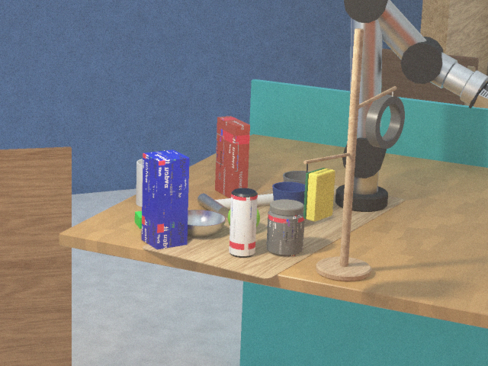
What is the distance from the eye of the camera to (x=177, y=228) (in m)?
2.493

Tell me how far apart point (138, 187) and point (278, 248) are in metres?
0.447

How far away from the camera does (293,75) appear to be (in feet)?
18.876

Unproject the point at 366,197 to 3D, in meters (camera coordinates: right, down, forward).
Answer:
(0.280, 0.032, 2.779)

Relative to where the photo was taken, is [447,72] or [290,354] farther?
[290,354]

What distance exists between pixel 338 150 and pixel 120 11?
223.0 cm

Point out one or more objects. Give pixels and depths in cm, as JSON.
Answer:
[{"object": "can", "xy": [243, 223], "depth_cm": 243.0}, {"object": "box", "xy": [165, 199], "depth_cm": 246.0}]

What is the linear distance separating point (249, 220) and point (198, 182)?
1.832ft

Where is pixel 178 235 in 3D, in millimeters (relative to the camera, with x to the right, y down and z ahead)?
(-136, 108, 2499)

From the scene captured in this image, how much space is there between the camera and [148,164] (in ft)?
8.101

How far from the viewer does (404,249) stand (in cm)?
254.7

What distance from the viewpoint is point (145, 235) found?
99.18 inches

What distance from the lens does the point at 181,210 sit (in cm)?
248.8

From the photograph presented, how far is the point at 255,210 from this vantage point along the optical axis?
2.439m

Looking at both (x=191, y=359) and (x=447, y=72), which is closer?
(x=447, y=72)

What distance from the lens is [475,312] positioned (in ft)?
7.307

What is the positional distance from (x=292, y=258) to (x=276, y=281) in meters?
0.101

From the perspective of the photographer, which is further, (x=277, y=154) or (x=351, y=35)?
(x=277, y=154)
